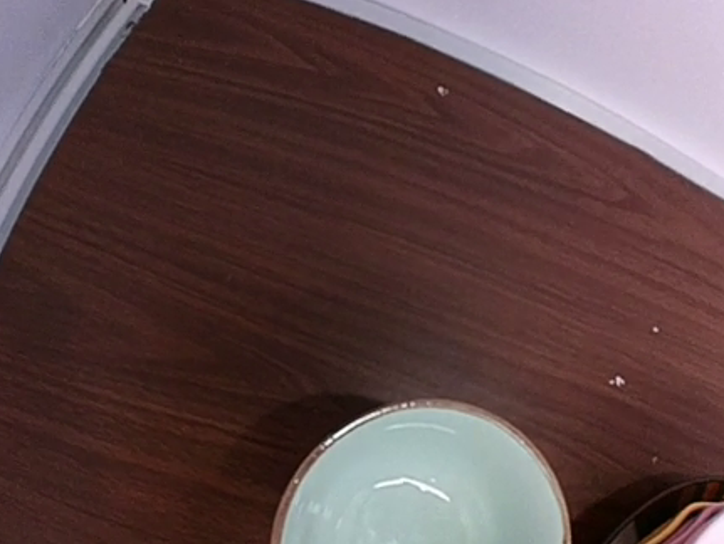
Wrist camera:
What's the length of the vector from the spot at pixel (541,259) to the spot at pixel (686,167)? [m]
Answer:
About 0.169 m.
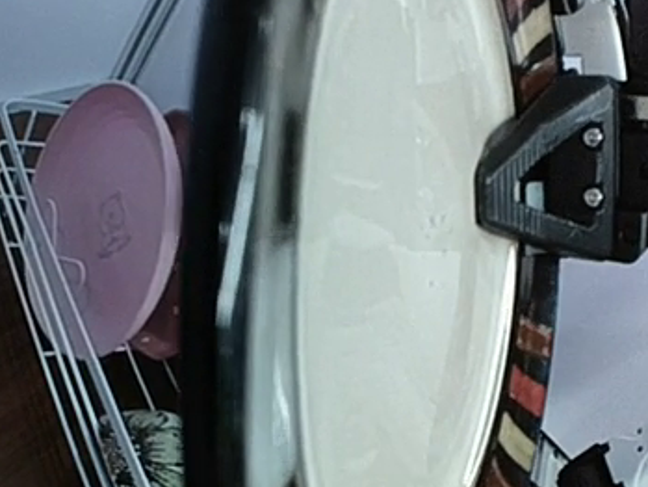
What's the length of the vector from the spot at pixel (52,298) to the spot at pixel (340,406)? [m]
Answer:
About 0.379 m.
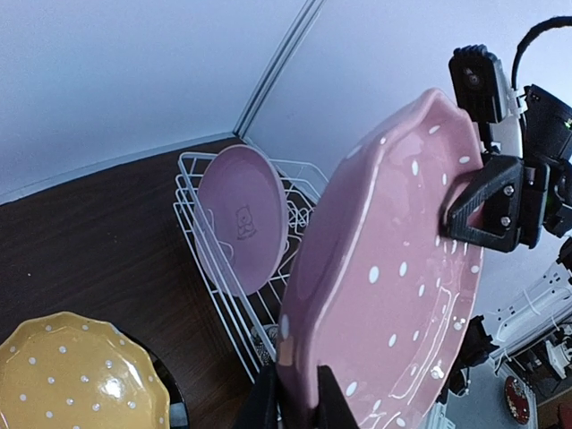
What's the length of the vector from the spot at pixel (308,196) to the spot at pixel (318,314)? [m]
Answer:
About 0.700 m.
